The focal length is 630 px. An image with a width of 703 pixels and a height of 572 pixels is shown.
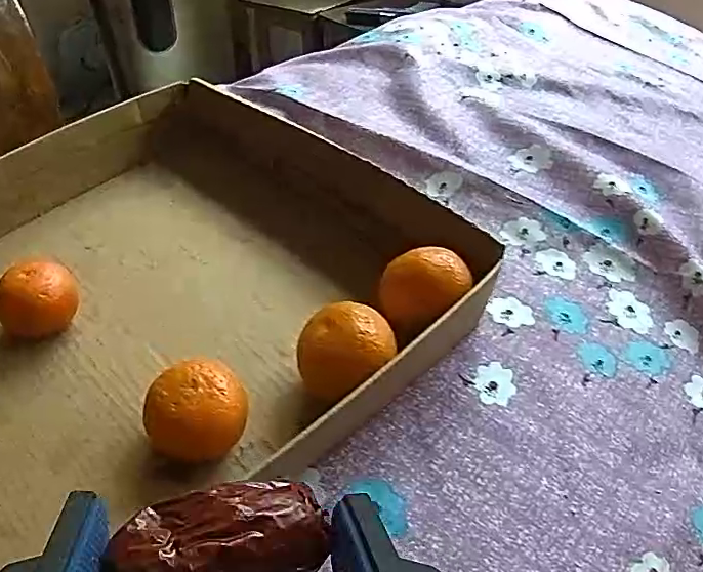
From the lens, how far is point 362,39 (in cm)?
48.0

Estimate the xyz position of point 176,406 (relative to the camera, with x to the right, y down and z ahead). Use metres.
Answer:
(-0.053, 0.037, 0.186)

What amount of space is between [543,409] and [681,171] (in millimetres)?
221

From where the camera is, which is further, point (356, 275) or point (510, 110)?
point (510, 110)

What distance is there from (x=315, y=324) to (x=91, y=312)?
99 mm

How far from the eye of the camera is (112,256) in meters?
0.271

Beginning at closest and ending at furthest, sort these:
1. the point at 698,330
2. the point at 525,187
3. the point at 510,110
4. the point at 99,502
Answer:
the point at 99,502, the point at 698,330, the point at 525,187, the point at 510,110

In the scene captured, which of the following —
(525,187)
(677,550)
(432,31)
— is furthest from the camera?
(432,31)

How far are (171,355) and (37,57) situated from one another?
0.672 metres

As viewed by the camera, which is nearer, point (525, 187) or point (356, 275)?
point (356, 275)

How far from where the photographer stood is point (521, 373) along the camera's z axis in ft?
0.804

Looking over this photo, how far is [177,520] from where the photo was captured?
0.104 meters

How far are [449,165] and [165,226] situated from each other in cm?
15.4

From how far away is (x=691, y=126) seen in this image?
415 mm

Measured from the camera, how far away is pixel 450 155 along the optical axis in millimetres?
361

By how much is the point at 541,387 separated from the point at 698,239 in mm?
157

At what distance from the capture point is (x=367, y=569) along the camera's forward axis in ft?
0.301

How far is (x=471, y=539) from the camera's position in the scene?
0.191 metres

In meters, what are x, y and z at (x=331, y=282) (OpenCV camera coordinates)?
(-0.008, -0.001, 0.268)

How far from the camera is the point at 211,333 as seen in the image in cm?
24.2

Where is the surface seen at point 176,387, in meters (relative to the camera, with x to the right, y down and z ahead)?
(-0.054, 0.032, 0.189)

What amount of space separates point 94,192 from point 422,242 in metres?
0.172

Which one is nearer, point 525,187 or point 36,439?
point 36,439
